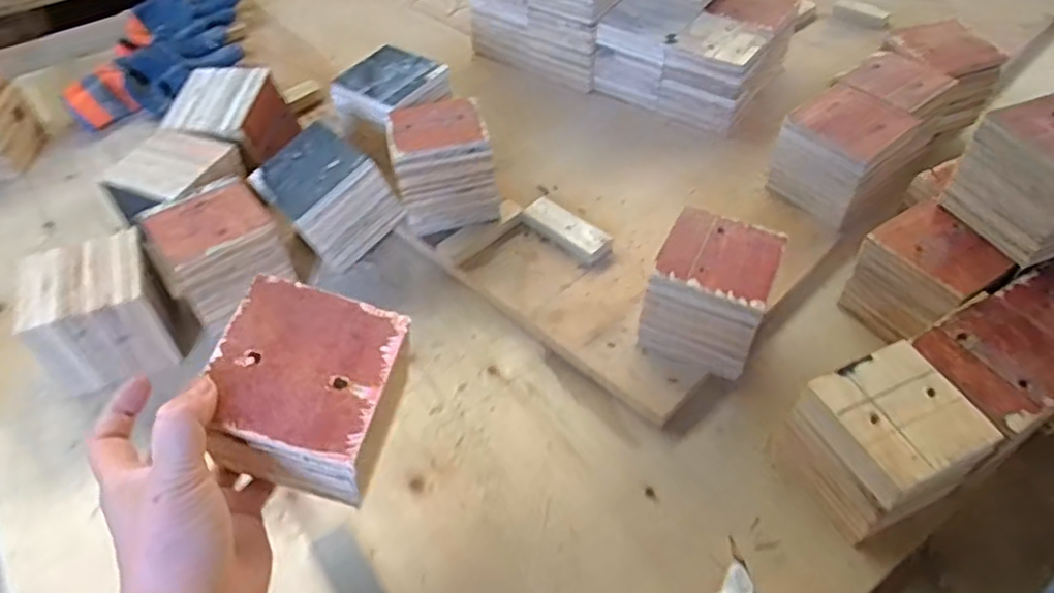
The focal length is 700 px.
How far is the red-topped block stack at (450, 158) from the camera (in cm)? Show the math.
Endpoints: (427, 103), (456, 229)
Real size ≈ 12.6 cm
Size in the image = √((456 - 427)² + (229 - 103)²) = 129 px
Distance = focal length · real size / size in the image = 700 · 12.6 / 129 = 68.4 cm
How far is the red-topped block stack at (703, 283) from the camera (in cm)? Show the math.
Endpoints: (733, 219), (685, 362)
Real size ≈ 12.3 cm
Size in the image = √((733 - 685)² + (362 - 219)²) = 151 px
Distance = focal length · real size / size in the image = 700 · 12.3 / 151 = 57.0 cm
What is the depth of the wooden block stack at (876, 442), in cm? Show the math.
Endpoints: (824, 501), (954, 385)
Real size ≈ 12.5 cm
Size in the image = √((954 - 824)² + (501 - 385)²) = 174 px
Distance = focal length · real size / size in the image = 700 · 12.5 / 174 = 50.3 cm
